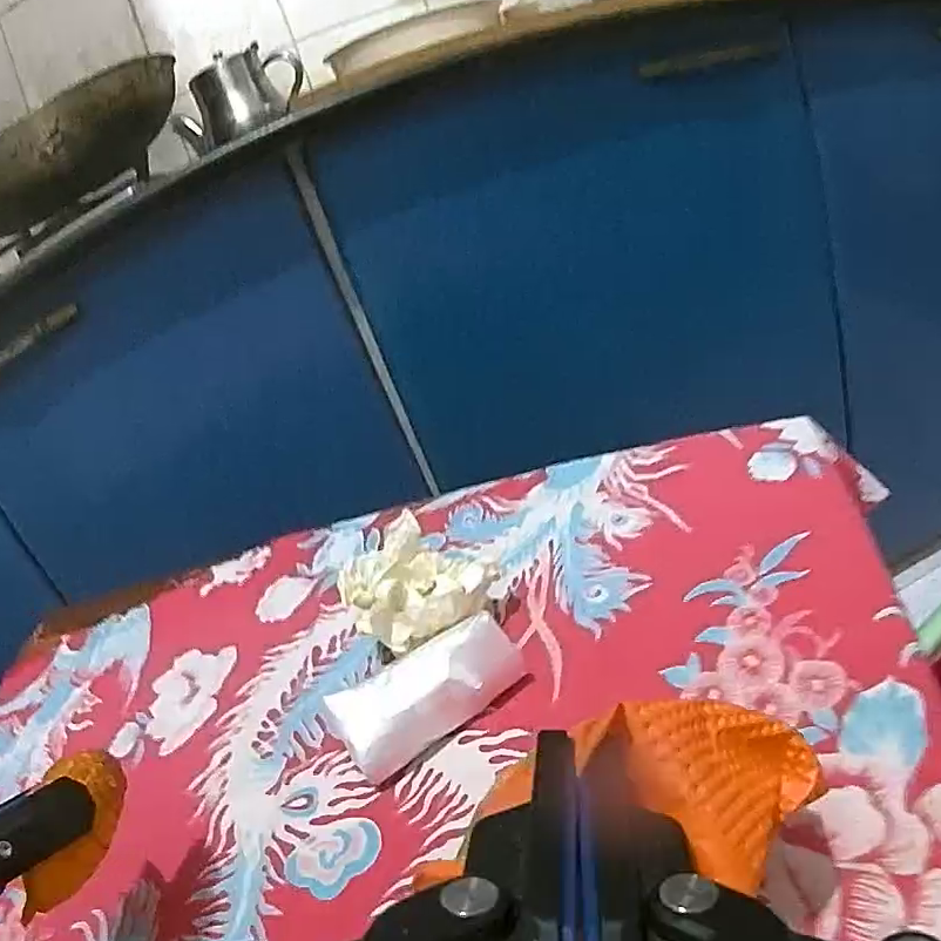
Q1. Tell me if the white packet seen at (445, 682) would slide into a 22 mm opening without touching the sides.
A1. Nope.

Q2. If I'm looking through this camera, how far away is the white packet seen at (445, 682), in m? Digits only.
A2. 0.253

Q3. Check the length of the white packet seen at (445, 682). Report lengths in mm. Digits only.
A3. 70

